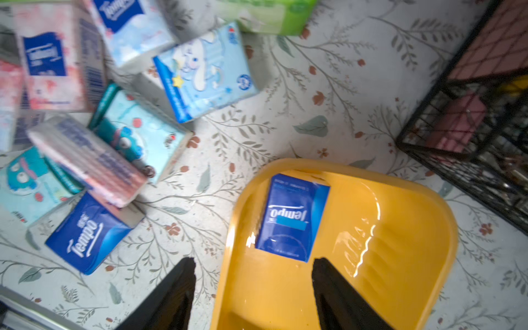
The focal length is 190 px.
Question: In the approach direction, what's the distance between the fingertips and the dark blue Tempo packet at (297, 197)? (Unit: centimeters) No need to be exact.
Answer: 7 centimeters ahead.

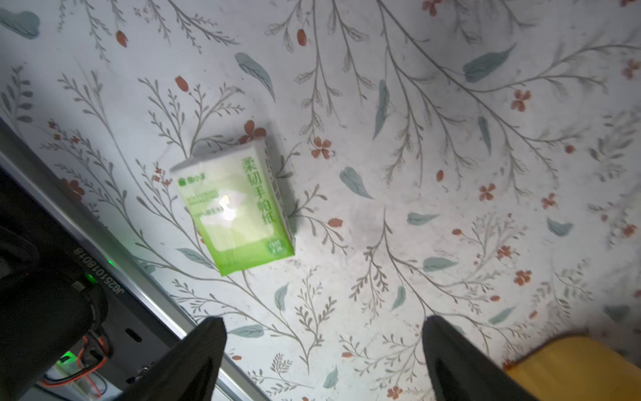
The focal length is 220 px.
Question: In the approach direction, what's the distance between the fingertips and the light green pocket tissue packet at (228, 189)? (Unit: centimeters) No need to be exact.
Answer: 6 centimeters ahead.

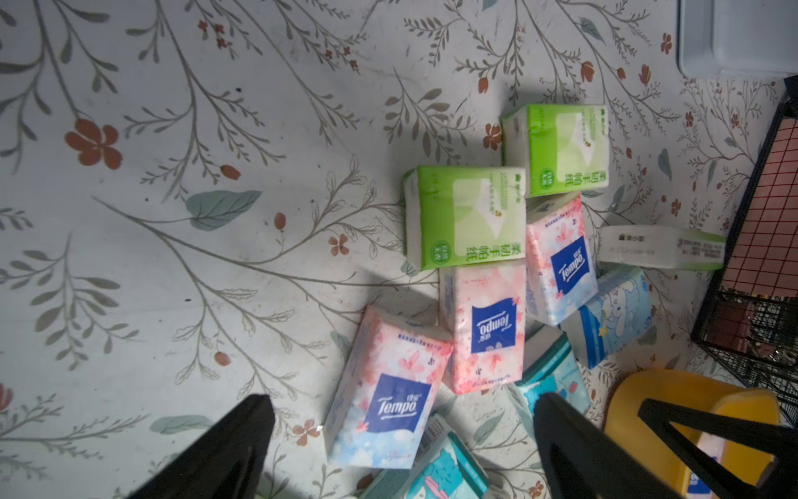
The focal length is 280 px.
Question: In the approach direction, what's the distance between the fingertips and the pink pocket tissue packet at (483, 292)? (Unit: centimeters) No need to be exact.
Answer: 7 centimeters ahead.

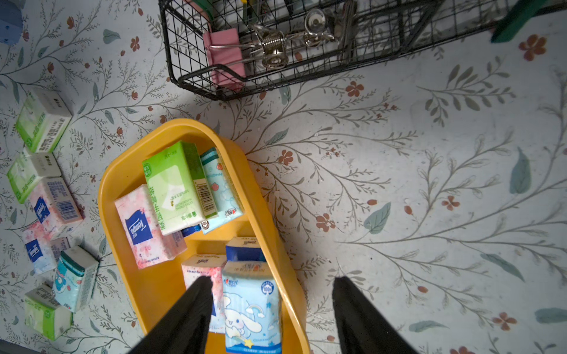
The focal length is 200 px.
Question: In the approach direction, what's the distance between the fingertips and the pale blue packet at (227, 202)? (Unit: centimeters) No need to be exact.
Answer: 11 centimeters ahead.

